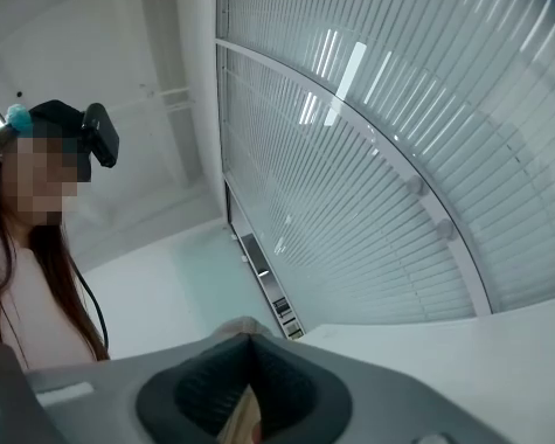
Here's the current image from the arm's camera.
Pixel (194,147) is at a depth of 2.57m.
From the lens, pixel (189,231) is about 2.45m away.
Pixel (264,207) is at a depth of 1.14m.
